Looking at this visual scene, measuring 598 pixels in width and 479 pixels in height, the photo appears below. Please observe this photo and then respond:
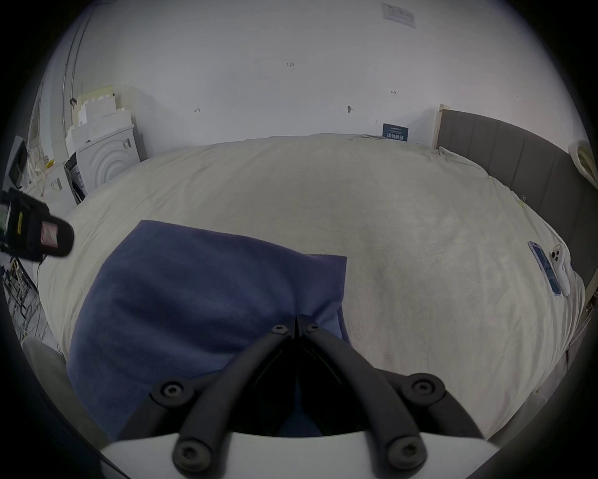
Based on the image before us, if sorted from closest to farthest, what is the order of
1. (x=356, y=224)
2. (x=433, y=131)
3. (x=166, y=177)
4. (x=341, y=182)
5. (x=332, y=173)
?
(x=356, y=224) < (x=341, y=182) < (x=332, y=173) < (x=166, y=177) < (x=433, y=131)

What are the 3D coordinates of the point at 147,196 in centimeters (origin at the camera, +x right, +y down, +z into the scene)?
(-37.4, -10.8, 32.2)

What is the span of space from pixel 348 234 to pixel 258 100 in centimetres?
108.2

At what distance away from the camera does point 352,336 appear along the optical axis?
11.6cm

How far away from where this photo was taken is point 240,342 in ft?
0.345

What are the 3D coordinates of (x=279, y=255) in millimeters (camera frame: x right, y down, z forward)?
(-14, 11, 124)

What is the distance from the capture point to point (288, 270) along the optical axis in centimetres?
12.1

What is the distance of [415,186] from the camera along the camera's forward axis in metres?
0.313

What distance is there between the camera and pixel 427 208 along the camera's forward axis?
0.821 ft

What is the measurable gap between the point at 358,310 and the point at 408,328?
4.7 cm

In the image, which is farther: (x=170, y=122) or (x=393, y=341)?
(x=170, y=122)

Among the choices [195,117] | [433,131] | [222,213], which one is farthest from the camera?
[195,117]

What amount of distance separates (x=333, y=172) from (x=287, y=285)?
0.994 feet

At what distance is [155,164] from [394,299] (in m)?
1.017

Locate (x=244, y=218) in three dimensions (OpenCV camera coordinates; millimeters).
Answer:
(-74, -30, 233)

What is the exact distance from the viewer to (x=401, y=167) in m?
0.400

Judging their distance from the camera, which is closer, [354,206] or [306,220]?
[306,220]

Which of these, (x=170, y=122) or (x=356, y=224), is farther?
(x=170, y=122)

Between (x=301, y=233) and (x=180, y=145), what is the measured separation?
1.387 meters

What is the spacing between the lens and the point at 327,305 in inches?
4.64

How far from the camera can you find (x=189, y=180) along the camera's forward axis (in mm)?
360

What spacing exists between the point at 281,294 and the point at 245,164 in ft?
1.308

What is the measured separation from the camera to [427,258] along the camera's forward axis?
0.171 m
